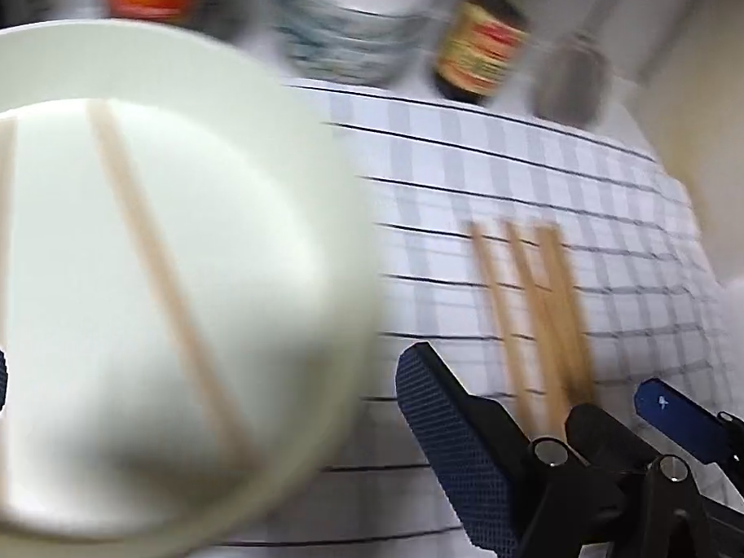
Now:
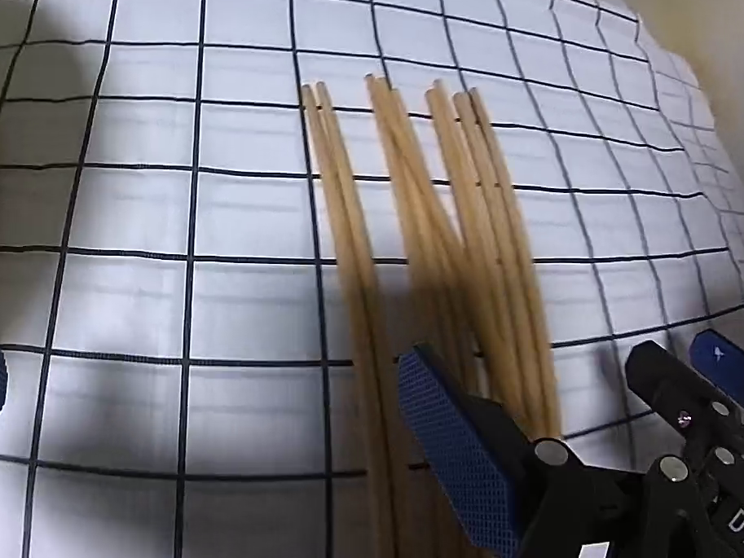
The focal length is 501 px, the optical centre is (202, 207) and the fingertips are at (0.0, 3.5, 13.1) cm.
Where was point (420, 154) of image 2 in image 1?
[529, 269]
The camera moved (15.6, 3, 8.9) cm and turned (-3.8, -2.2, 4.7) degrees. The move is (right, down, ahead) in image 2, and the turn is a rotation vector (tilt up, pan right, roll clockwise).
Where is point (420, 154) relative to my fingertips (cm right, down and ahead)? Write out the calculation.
Same point in image 1: (529, 269)
Lens distortion: too large to triangulate
Depth ≈ 20.8 cm
Right of the camera ≈ 9.7 cm
Down from the camera ≈ -2.4 cm
From the fingertips = (right, down, depth) − fingertips = (9.7, -2.4, 20.8) − (0.0, 3.5, 13.1) = (9.7, -5.9, 7.7) cm
Would closing now pinch that exact spot? no
